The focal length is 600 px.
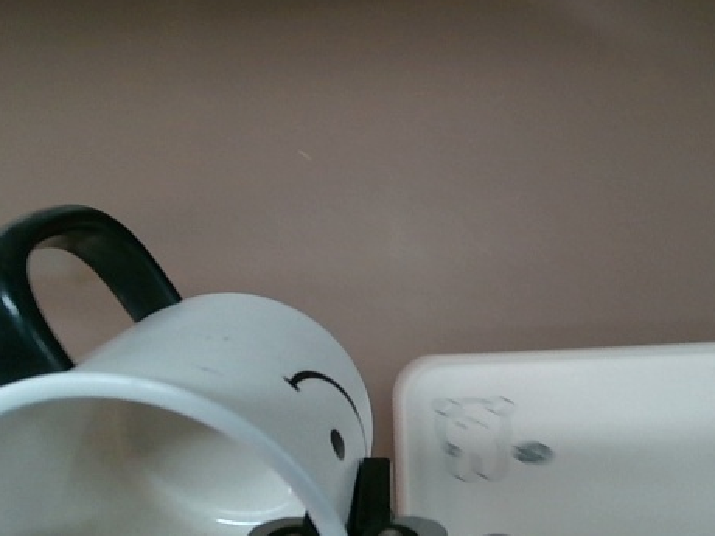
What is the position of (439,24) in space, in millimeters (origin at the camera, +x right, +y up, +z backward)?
(70, 209, -511)

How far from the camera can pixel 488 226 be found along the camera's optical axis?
0.487 m

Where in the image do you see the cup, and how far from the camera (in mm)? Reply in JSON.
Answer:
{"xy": [204, 384], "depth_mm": 120}

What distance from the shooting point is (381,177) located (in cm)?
50.4

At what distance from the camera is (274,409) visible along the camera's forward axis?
12.6 centimetres

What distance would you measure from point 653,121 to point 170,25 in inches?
16.84

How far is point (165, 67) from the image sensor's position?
0.545 m

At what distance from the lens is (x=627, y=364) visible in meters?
0.457

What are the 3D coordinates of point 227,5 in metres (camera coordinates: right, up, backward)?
(-0.115, 0.235, -0.543)

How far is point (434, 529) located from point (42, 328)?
3.68 inches

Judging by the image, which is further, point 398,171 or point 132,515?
point 398,171

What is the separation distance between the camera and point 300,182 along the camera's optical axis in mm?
515

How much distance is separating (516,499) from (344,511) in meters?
0.380

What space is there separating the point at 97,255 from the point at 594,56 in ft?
1.490

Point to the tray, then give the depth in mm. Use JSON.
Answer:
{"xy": [701, 462], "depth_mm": 442}

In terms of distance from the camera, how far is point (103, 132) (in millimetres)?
547

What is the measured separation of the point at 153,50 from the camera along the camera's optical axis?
1.801ft

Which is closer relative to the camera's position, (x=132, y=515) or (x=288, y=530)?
(x=288, y=530)
